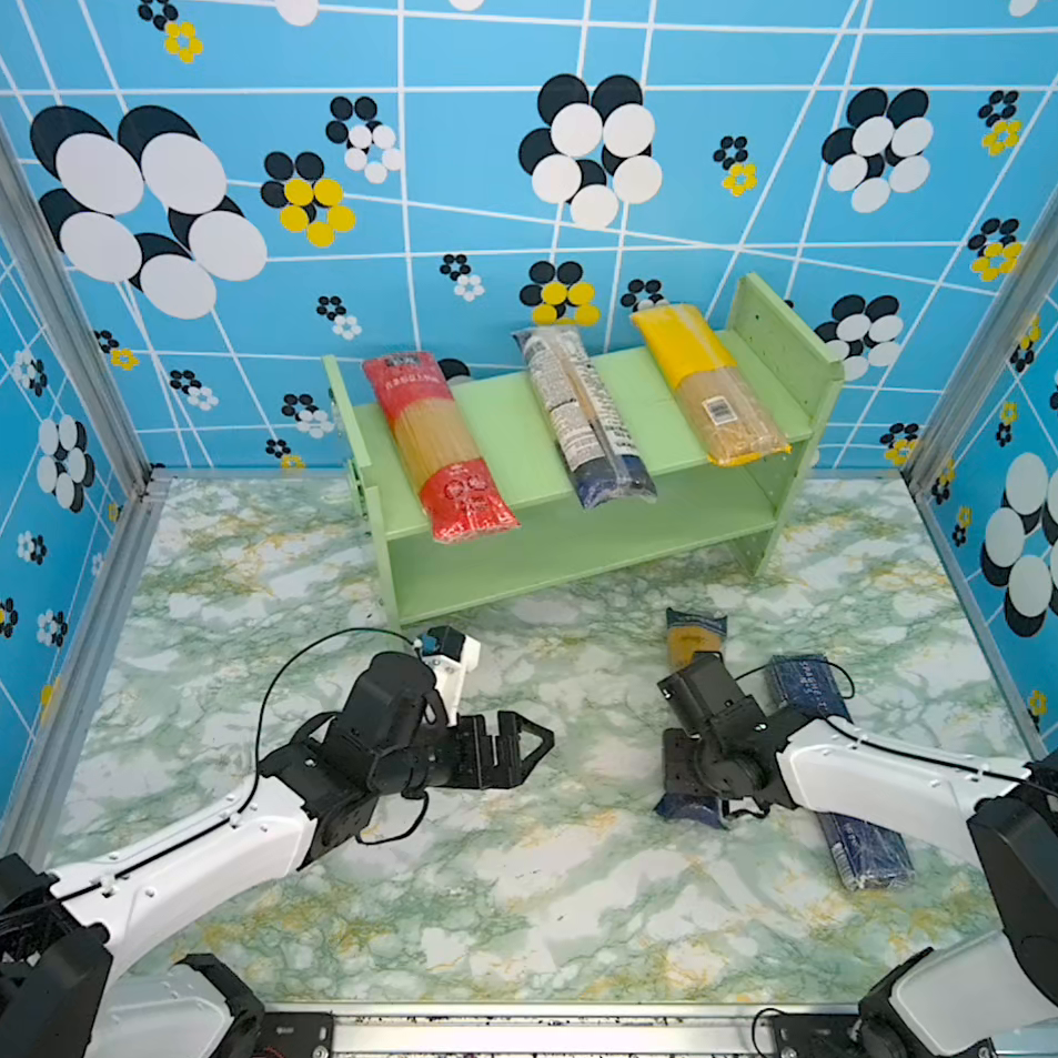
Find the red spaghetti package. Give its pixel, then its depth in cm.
(460, 496), 76.9 cm
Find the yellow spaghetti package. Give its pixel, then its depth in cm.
(736, 429), 84.5 cm
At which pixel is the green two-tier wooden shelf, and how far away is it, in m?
(715, 520), 0.991 m
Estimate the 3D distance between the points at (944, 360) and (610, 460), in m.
0.60
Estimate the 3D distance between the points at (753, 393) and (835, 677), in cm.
36.2
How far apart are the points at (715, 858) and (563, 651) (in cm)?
29.7
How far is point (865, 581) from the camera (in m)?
1.10
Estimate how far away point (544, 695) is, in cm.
99.4
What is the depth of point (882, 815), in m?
0.57
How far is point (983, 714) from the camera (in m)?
0.97
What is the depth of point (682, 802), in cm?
86.5
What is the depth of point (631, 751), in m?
0.95
